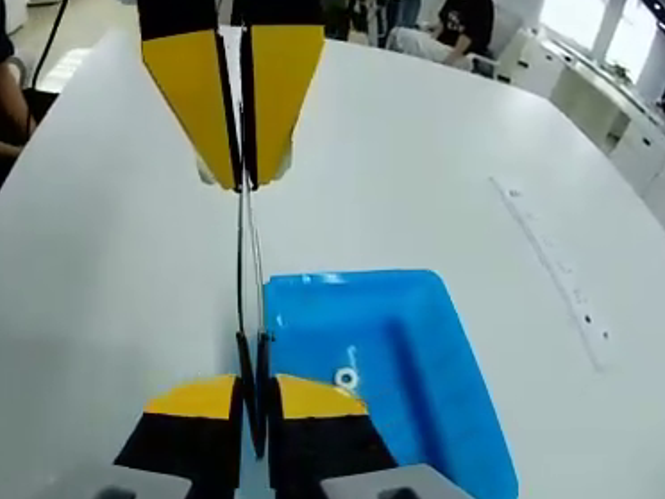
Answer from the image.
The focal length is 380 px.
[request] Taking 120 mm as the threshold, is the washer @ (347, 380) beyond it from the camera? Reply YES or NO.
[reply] YES.
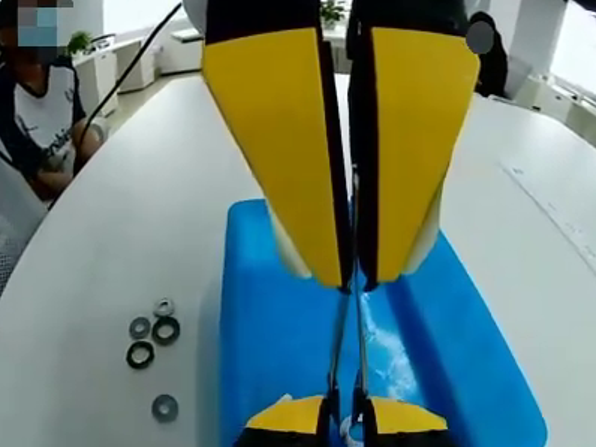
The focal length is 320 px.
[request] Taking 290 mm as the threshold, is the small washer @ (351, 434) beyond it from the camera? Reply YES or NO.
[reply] NO.
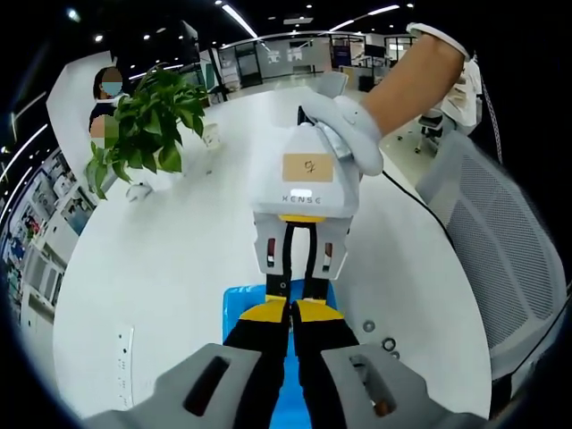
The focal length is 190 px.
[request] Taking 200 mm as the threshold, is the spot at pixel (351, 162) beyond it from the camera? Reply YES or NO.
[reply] NO.
